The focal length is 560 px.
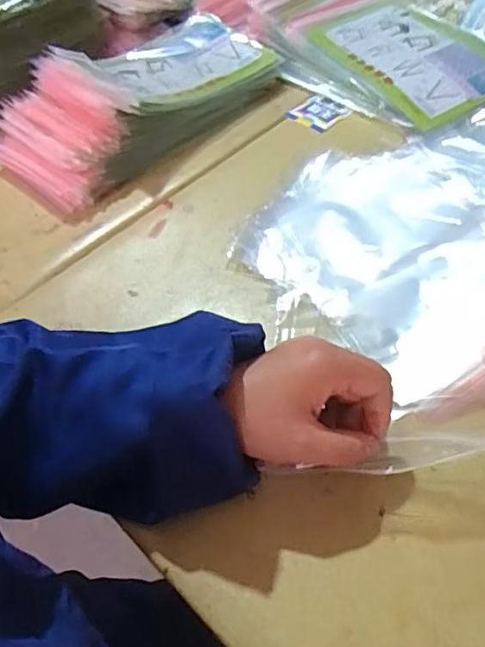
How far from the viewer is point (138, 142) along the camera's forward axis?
1.992ft

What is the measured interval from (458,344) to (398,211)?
0.150 m

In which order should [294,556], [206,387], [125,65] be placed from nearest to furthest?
[206,387], [294,556], [125,65]

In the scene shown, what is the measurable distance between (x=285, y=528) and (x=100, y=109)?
457 millimetres

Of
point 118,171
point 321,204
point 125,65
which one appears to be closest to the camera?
point 321,204

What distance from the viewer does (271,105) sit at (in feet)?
2.198

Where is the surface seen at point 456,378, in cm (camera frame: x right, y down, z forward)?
(15.4, 4.0, 40.3)

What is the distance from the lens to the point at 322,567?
1.119 ft

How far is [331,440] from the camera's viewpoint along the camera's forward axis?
0.334 metres

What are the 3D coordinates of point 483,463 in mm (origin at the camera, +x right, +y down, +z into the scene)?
(161, 94, 371)

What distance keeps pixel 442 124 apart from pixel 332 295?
0.264 metres

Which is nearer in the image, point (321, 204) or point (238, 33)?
point (321, 204)

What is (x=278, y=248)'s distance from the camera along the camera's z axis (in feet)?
1.685

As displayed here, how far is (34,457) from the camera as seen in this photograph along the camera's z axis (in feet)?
1.116

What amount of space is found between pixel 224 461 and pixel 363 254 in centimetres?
23.4

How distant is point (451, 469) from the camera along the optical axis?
37.2cm

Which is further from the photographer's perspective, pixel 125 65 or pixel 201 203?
pixel 125 65

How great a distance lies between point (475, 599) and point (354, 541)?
75mm

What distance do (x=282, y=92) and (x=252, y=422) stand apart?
18.80 inches

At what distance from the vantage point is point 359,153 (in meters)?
0.577

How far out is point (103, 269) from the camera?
526 mm

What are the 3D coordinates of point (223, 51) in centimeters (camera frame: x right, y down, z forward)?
(-2.4, -33.1, 70.3)

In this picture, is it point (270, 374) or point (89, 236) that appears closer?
point (270, 374)
